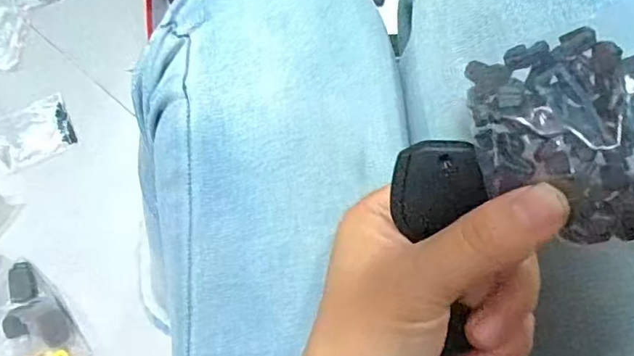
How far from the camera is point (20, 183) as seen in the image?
0.621 meters

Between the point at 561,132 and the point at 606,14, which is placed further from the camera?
the point at 606,14

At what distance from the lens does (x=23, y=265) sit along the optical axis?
612 millimetres

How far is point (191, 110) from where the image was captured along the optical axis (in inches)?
8.63

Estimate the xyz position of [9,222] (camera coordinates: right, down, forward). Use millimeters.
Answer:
(-359, 52, 612)

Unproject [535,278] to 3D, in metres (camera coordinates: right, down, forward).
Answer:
(0.071, 0.033, 0.180)

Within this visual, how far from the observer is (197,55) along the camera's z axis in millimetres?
222

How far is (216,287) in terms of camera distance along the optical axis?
0.724ft

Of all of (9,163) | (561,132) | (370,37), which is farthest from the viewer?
(9,163)

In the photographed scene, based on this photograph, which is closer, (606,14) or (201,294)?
(606,14)

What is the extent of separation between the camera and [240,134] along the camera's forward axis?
0.212 meters

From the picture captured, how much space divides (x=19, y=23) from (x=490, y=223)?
0.652 m

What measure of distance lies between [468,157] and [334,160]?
0.063 meters

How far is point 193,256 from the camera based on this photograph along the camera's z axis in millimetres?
226

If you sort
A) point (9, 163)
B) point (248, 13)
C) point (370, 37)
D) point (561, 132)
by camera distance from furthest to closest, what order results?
1. point (9, 163)
2. point (370, 37)
3. point (248, 13)
4. point (561, 132)

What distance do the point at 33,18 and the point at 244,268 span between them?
0.563m

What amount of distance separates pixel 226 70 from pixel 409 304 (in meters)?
0.114

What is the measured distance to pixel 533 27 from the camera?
0.199 meters

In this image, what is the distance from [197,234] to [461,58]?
0.128 m

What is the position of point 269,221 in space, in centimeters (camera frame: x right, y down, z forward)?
(-1.9, 1.7, 21.4)

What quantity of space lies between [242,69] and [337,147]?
1.90 inches

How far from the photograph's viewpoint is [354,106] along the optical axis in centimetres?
22.3

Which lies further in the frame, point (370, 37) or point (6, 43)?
point (6, 43)
